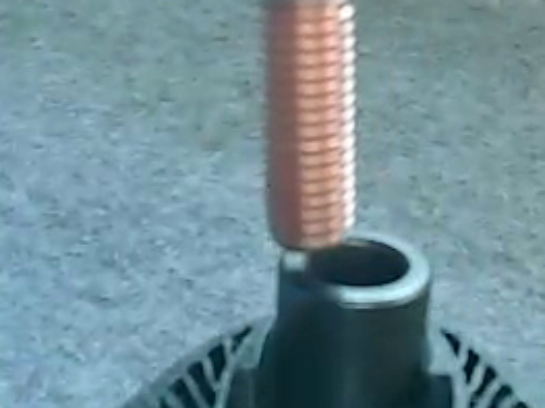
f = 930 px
From the lens, the black sleeve at (347,377) is about 4.5 in away.
The estimated distance from the black sleeve at (347,377) to point (197,282) is 8.2 in.
Depth-wise, of point (398,52) and point (79,380), the nearer is point (79,380).
